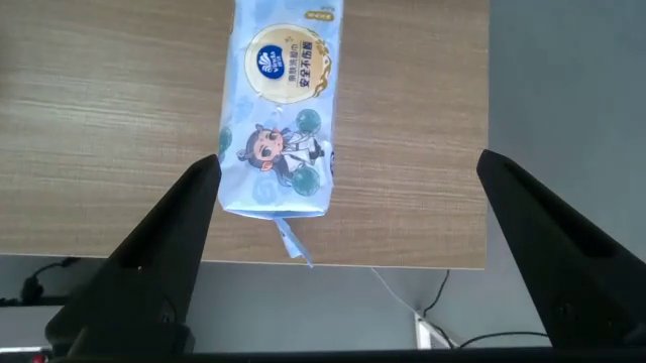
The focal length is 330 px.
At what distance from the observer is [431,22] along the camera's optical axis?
0.35 m

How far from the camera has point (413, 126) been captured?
341mm

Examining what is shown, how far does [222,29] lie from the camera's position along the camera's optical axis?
0.32m

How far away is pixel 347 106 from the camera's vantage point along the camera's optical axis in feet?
1.09

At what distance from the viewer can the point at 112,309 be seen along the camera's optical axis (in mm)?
64

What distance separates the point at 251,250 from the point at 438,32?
0.979 ft

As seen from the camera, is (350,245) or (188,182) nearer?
(188,182)

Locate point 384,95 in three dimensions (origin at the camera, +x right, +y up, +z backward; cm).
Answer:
(6.6, 8.7, -33.9)

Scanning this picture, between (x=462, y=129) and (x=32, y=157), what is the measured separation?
410 millimetres

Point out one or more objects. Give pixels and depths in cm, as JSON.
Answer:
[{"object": "soft printed tissue pack", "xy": [277, 101], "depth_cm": 21.7}, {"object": "woodgrain counter", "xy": [101, 131], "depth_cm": 29.8}]

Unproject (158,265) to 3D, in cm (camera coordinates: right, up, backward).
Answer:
(-3.6, -1.9, -7.4)

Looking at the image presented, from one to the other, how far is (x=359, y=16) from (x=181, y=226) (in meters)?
0.32

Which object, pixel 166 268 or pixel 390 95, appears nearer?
pixel 166 268

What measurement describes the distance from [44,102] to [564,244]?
38.1 centimetres

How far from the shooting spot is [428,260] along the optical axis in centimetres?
33.1

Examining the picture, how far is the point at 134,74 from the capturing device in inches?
11.99

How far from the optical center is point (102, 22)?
30.3 centimetres

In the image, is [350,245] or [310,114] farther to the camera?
[350,245]
